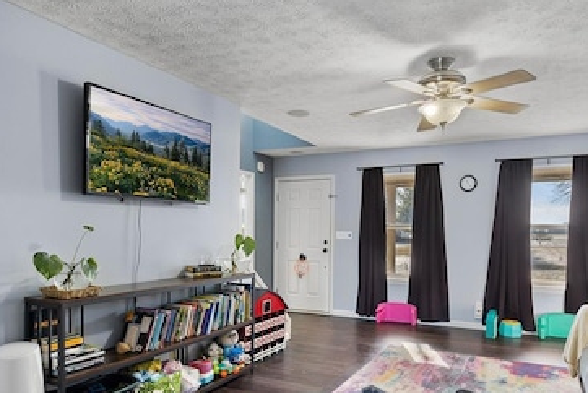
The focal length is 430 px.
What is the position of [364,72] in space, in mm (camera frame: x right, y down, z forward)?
(526, -903, 3188)

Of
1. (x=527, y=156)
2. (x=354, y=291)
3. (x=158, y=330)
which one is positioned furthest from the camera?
(x=354, y=291)

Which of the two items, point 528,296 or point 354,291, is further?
point 354,291

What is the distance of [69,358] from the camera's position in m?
2.30

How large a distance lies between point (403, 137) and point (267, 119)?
5.89 feet

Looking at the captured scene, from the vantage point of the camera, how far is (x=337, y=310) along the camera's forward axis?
6.24 metres

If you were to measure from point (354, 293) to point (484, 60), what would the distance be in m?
4.01

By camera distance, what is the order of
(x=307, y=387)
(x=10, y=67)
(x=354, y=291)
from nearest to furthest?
(x=10, y=67)
(x=307, y=387)
(x=354, y=291)

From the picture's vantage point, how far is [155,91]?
10.7ft

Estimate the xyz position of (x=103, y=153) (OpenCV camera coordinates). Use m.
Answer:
(-1.19, -0.26, 2.74)

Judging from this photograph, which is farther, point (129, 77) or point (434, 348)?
point (434, 348)

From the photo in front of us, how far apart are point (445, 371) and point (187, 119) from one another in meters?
3.09

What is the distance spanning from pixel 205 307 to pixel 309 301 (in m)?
3.43

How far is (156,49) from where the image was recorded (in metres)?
2.93

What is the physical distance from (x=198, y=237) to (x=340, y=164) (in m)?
3.20

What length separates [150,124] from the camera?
308cm

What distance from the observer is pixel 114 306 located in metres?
2.86

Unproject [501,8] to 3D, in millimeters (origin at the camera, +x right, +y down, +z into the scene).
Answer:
(1080, -967, 2252)

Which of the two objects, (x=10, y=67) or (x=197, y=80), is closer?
(x=10, y=67)

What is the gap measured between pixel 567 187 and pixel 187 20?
15.9ft

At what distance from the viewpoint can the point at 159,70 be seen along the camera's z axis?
3.31 metres

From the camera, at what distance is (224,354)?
11.5 ft

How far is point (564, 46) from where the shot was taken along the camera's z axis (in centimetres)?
267
